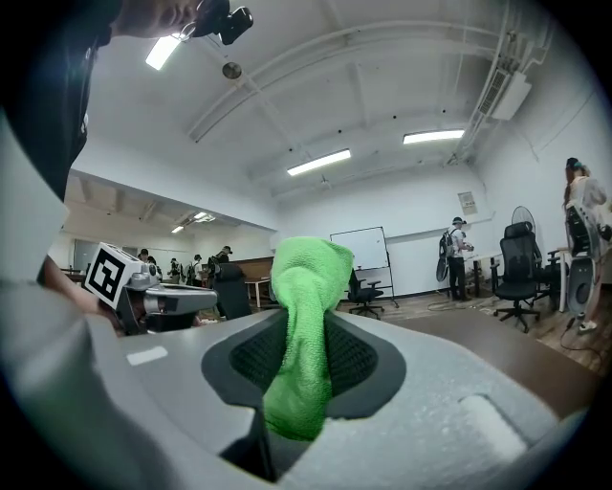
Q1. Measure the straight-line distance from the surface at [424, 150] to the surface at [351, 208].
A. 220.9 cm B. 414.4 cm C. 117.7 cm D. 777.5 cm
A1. A. 220.9 cm

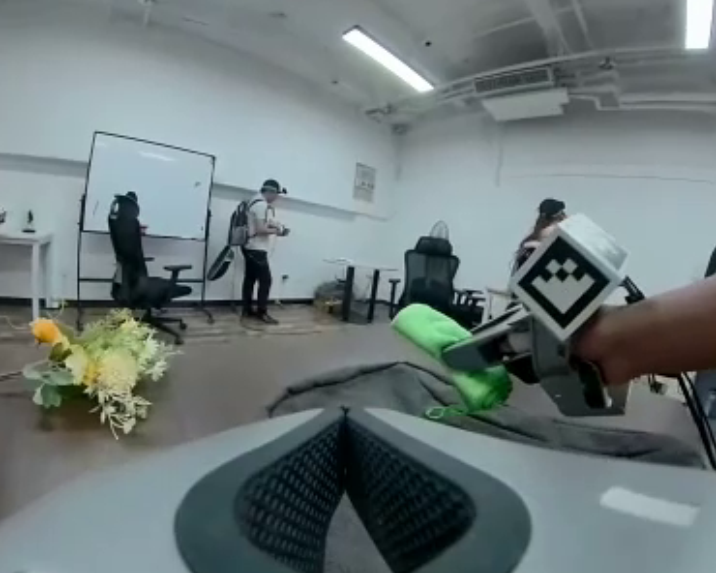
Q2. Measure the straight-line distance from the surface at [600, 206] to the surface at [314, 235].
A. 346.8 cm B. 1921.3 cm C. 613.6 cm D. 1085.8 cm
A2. A. 346.8 cm

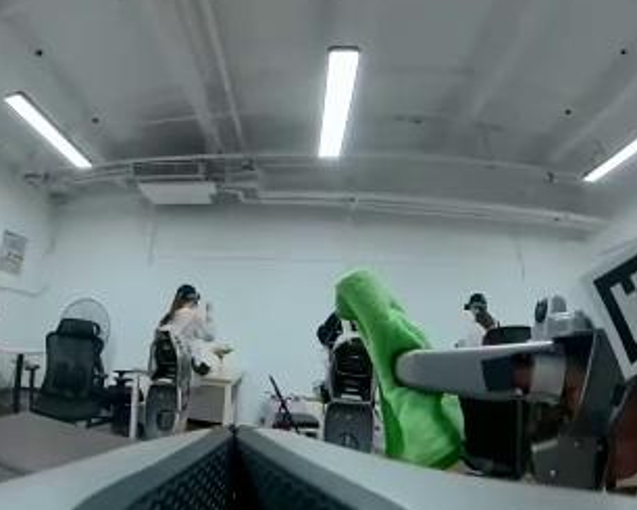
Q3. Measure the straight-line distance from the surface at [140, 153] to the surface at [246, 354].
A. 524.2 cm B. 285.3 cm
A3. B. 285.3 cm

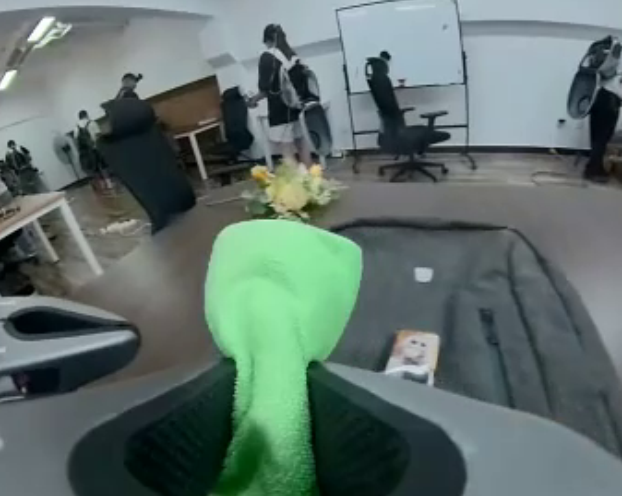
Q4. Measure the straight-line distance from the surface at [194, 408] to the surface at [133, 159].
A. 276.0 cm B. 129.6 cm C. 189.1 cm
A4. B. 129.6 cm

